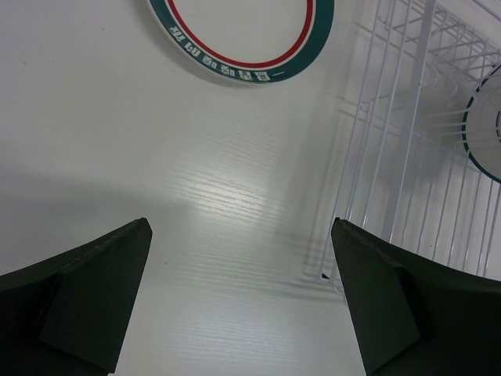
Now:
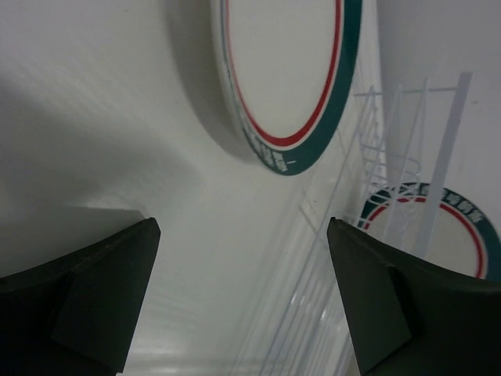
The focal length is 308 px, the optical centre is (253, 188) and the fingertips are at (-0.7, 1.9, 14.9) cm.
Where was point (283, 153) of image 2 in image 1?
[274, 70]
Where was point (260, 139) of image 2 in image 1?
[239, 68]
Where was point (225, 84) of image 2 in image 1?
[175, 44]
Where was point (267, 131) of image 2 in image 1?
[253, 61]
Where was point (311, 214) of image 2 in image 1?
[366, 115]
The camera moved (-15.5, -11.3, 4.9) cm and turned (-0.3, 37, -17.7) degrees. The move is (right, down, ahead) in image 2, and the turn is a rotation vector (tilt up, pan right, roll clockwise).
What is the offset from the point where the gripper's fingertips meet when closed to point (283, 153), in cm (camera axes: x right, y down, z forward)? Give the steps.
Same point in image 1: (274, 70)
Lens distortion: small
Corrected for the turn = (274, 70) rotated by (0.3, -37, 17.7) degrees = (101, 31)
Shift in x = 101 − 283 = -182 px
Pixels from centre = 101 − 253 = -152 px
Depth = (focal length × move right − pixels from centre × move ahead) / shift = (308 × (-15.5) − (-152) × 4.9) / (-182) = (-4774 − (-744.8)) / (-182) = -4029.2 / (-182) = 22.1 cm
Right of the camera = (x − centre x) × depth / focal length = (283 − 253) × 22.1 / 308 = 2.2 cm
Down from the camera = (y − centre y) × depth / focal length = (153 − 188) × 22.1 / 308 = -2.5 cm
From the fingertips = (right, down, depth) − fingertips = (2.2, -2.5, 22.1) − (-0.7, 1.9, 14.9) = (2.9, -4.4, 7.2) cm
Is that point where the fingertips would close? no
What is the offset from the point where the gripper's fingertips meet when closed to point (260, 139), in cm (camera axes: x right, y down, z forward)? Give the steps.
Same point in image 1: (239, 68)
Lens distortion: small
Corrected for the turn = (239, 68) rotated by (0.3, -37, 17.7) degrees = (57, 3)
Shift in x = 57 − 260 = -203 px
Pixels from centre = 57 − 253 = -196 px
Depth = (focal length × move right − pixels from centre × move ahead) / shift = (308 × (-15.5) − (-196) × 4.9) / (-203) = (-4774 − (-960.4)) / (-203) = -3813.6 / (-203) = 18.8 cm
Right of the camera = (x − centre x) × depth / focal length = (260 − 253) × 18.8 / 308 = 0.4 cm
Down from the camera = (y − centre y) × depth / focal length = (139 − 188) × 18.8 / 308 = -3.0 cm
From the fingertips = (right, down, depth) − fingertips = (0.4, -3.0, 18.8) − (-0.7, 1.9, 14.9) = (1.1, -4.9, 3.9) cm
Is that point where the fingertips would close? no
